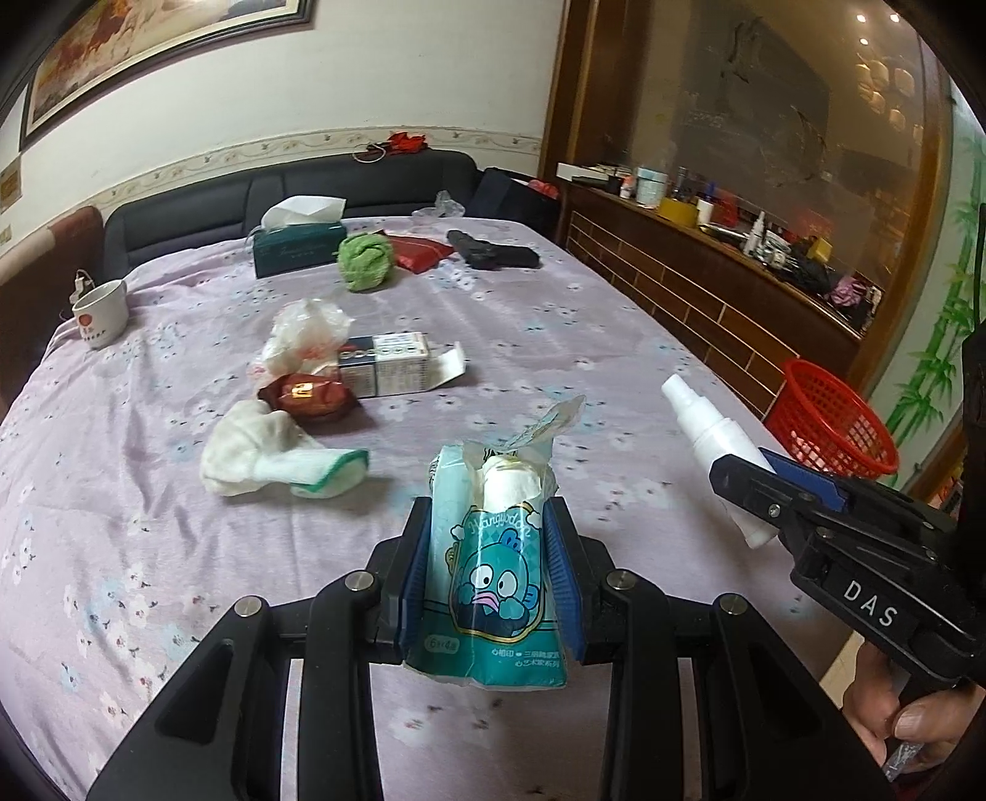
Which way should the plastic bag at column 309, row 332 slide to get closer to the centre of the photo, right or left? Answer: Right.
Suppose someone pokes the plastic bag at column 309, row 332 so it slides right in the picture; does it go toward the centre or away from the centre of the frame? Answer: Toward the centre.
